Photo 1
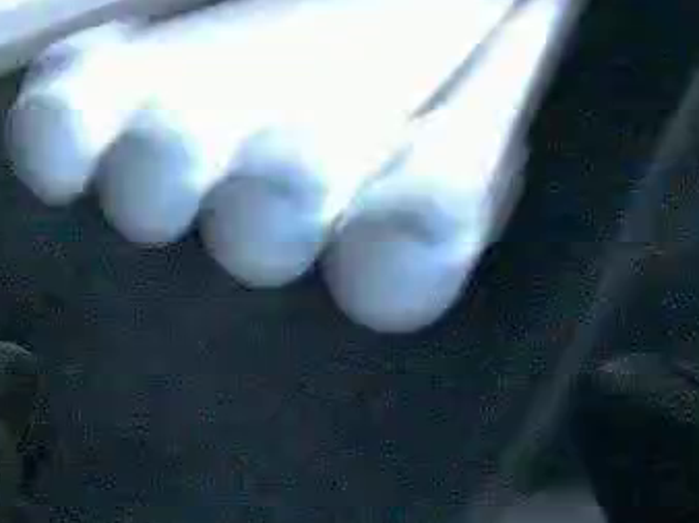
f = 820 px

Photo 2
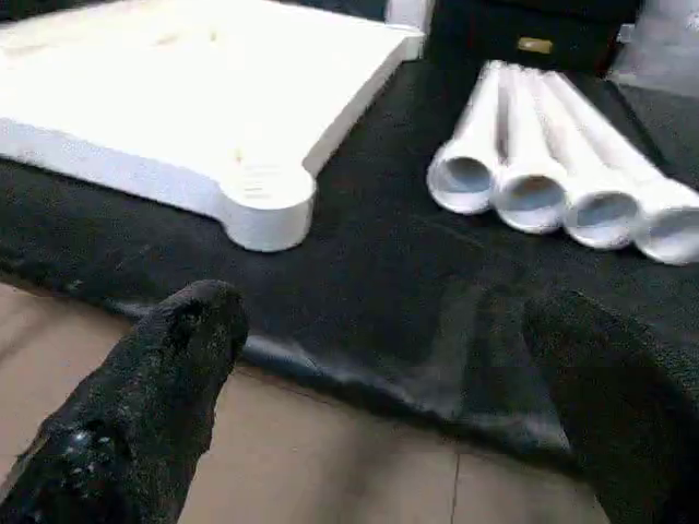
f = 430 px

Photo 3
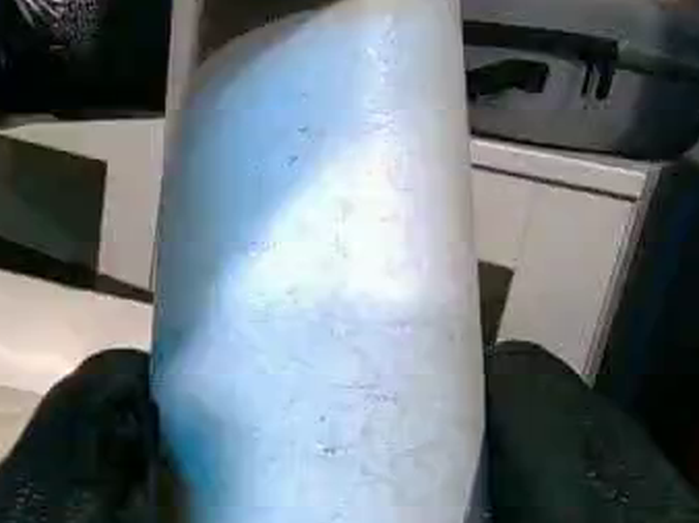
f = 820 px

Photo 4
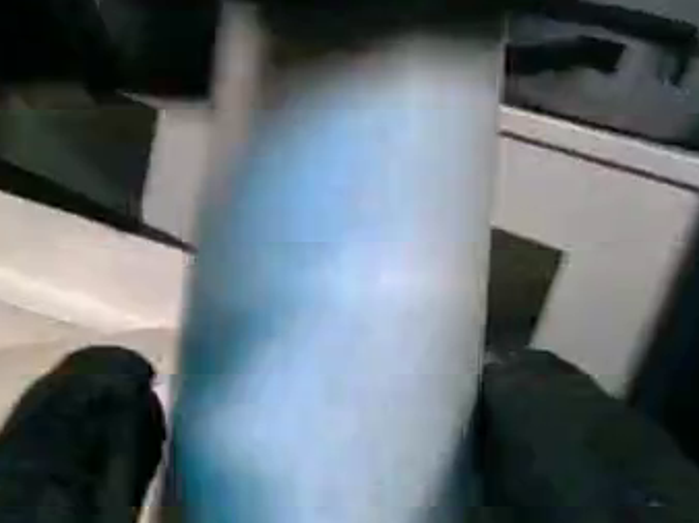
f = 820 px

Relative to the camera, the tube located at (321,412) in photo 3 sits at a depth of 3 in.
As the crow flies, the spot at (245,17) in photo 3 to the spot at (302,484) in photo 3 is 2 in.
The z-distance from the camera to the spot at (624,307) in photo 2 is 13 in.
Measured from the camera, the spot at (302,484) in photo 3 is 3 in away.
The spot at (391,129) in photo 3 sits 4 in from the camera.
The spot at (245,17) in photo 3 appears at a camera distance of 4 in.
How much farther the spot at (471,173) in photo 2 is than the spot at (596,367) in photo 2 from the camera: 14 in.
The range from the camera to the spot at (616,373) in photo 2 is 3 in.
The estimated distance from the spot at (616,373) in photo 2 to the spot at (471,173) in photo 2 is 15 in.
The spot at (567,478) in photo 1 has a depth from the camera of 9 in.
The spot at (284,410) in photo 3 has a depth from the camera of 3 in.
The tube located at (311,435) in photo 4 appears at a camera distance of 3 in.
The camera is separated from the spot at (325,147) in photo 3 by 4 in.
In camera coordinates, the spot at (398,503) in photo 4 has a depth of 3 in.
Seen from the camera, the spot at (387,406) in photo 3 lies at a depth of 4 in.
